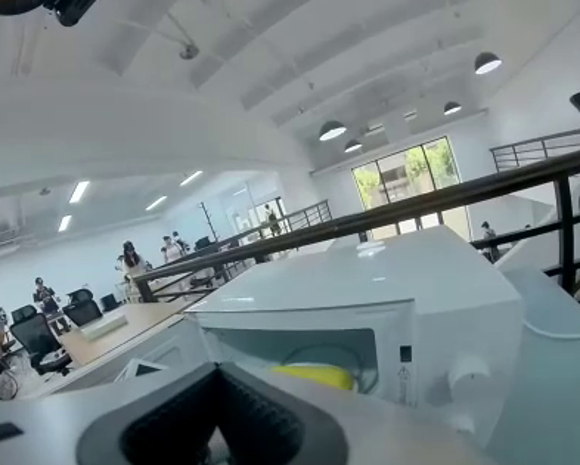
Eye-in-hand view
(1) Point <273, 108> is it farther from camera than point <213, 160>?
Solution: Yes.
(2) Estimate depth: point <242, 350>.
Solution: 0.44 m.
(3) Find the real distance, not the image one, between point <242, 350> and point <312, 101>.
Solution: 6.02 m.
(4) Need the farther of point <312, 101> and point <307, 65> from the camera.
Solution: Point <312, 101>.
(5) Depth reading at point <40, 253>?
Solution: 2.91 m.
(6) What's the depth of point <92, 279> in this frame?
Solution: 3.61 m.
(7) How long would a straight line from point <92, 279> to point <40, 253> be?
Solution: 1.43 m.
